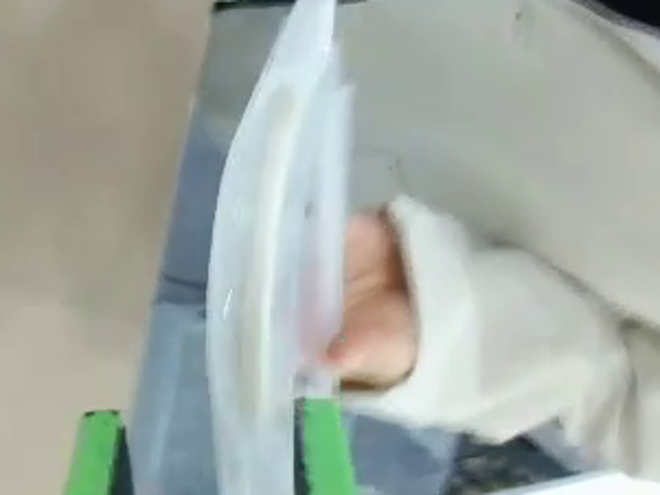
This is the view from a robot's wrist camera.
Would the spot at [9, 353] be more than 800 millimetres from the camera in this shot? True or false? False
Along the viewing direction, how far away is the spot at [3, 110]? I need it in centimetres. Approx. 40 centimetres
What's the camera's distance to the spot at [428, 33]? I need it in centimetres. Approx. 47 centimetres
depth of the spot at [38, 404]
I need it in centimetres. Approx. 46 centimetres
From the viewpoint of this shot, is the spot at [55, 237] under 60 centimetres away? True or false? True
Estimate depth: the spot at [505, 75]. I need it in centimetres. Approx. 44 centimetres
